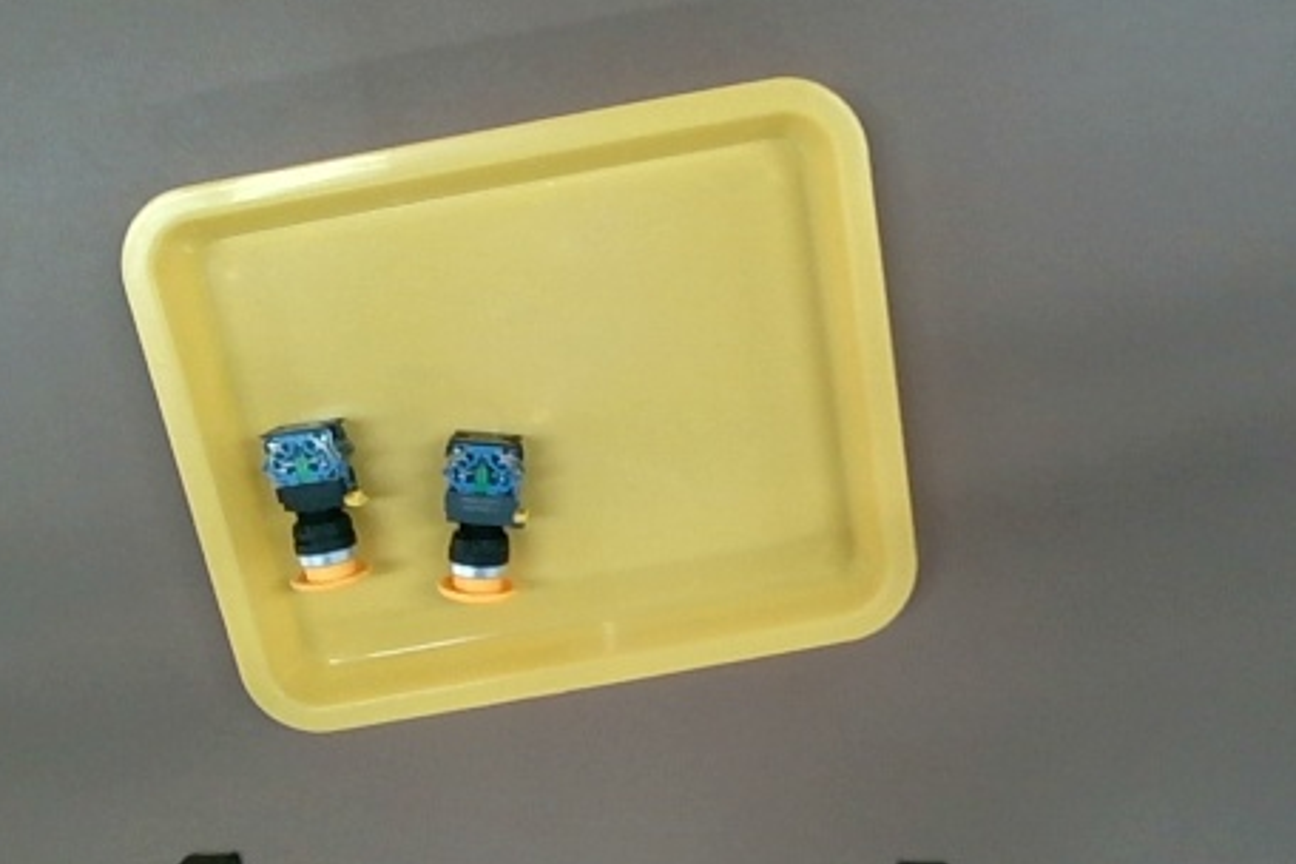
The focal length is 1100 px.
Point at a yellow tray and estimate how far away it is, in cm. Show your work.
Position in the image: (638, 288)
Edges: (181, 471), (887, 346)
Apparent size = √((887 - 181)² + (471 - 346)²) = 717 px
True size ≈ 33.2 cm
Depth = focal length × true size / apparent size = 1100 × 33.2 / 717 = 50.9 cm
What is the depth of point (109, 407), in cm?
52.6
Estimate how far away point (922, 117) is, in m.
0.50
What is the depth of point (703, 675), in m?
0.57
